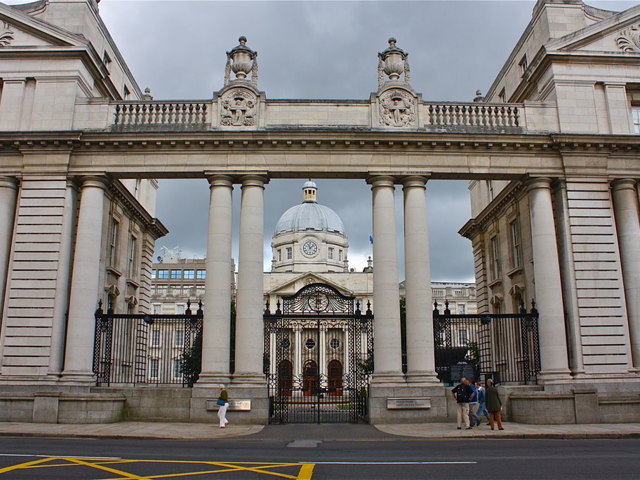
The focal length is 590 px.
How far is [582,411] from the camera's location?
2199 cm

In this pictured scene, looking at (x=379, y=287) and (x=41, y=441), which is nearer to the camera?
(x=41, y=441)

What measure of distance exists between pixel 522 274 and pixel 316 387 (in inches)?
455

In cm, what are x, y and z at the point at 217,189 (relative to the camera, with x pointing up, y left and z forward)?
(214, 435, 2511)

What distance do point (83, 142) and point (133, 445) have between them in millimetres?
14210

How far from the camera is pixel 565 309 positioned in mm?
24872

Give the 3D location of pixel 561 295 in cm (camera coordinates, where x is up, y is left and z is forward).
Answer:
(-229, -1002, 2464)

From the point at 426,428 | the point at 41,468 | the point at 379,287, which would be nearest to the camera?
the point at 41,468

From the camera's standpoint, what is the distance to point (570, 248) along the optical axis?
24.9 meters

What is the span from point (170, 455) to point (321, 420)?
13.0m

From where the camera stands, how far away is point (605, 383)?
23410 millimetres

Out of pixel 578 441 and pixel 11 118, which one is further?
pixel 11 118

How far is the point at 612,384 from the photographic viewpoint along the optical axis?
23381 mm

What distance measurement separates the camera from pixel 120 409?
73.8 ft

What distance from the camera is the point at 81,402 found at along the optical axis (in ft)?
71.1

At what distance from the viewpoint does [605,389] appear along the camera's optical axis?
76.7ft

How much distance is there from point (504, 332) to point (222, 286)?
14.0 meters

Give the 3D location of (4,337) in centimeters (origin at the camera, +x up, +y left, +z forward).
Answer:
(-388, 1250, 2332)

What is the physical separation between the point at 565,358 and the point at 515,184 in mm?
8995

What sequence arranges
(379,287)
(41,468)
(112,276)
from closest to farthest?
(41,468), (379,287), (112,276)

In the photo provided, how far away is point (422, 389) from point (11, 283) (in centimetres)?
1700

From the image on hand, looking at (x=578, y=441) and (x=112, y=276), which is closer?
(x=578, y=441)

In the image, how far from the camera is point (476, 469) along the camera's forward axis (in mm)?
11554
